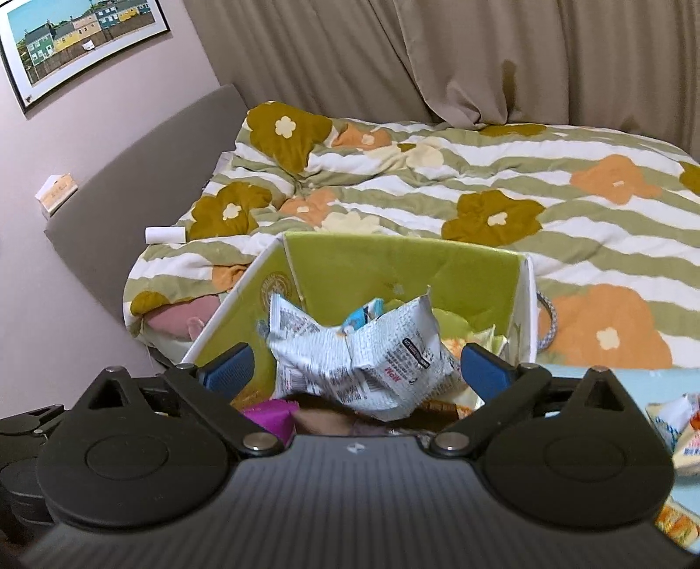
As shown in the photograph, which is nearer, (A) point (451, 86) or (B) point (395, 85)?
(A) point (451, 86)

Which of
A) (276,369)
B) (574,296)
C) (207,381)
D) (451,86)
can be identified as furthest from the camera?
(451,86)

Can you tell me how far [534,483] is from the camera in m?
0.040

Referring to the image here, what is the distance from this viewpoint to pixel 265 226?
0.838 metres

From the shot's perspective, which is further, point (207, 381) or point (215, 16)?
point (215, 16)

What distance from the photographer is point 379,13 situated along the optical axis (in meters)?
0.900

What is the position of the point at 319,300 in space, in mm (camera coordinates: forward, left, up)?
(373, 40, -33)

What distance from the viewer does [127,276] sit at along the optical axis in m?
0.950

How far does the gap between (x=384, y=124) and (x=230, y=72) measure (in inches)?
31.73

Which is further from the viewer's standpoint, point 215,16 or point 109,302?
point 215,16

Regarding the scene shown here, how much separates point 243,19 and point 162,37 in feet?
1.249

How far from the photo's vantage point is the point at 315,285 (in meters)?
0.360

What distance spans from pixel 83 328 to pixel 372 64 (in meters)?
1.495

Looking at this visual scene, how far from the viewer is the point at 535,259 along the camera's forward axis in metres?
0.573

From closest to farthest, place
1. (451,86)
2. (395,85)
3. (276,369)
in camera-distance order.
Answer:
(276,369)
(451,86)
(395,85)

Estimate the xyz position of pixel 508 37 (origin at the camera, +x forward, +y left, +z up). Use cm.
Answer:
(77.9, -50.8, 77.2)

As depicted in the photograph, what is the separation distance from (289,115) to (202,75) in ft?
2.238

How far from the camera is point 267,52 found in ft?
3.811

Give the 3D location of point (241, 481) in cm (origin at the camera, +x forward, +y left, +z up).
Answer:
(4.5, 2.0, -3.6)

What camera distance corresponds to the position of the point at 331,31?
1037mm

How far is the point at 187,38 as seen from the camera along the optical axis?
1086 mm

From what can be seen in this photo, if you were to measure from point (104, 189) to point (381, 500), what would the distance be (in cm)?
121.2

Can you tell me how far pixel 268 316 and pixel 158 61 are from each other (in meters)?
1.395
